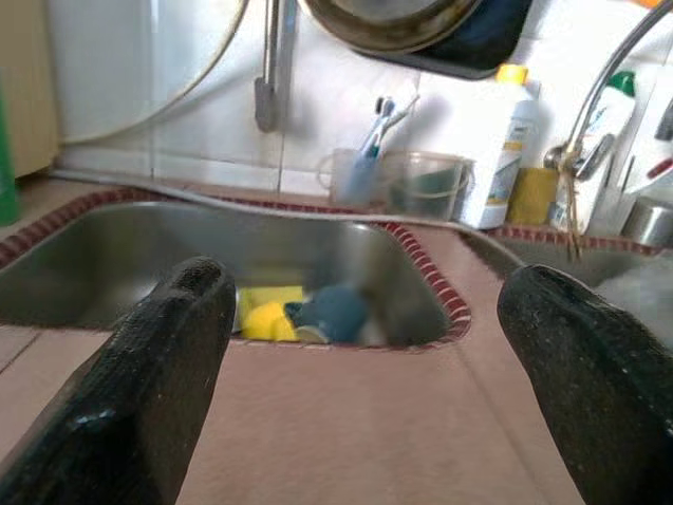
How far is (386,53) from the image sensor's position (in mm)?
573

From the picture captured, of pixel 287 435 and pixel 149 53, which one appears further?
pixel 149 53

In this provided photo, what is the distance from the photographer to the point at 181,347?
7.0cm

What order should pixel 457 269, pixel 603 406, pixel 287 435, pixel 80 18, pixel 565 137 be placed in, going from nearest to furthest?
pixel 603 406 → pixel 287 435 → pixel 457 269 → pixel 80 18 → pixel 565 137

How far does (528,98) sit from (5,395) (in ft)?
2.027

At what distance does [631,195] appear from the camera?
0.679m

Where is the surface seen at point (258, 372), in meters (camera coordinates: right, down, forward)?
(-0.049, 0.074, 0.264)

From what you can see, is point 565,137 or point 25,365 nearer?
point 25,365

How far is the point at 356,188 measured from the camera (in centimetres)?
61.7

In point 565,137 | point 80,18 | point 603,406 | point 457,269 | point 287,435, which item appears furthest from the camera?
point 565,137

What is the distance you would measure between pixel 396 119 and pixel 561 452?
21.20 inches

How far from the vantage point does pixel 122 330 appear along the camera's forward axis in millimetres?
72

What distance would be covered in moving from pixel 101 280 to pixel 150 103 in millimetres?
257

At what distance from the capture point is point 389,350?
30.5 cm

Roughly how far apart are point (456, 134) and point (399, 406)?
518mm

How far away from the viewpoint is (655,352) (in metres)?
0.064

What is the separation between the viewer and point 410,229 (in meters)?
0.575

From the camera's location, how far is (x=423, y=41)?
21.81 inches

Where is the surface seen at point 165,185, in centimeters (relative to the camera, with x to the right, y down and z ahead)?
(-24.8, -9.7, 61.6)

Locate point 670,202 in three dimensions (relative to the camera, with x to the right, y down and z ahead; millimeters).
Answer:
(548, -82, 689)

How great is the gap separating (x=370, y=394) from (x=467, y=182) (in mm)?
434

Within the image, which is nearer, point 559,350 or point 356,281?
point 559,350
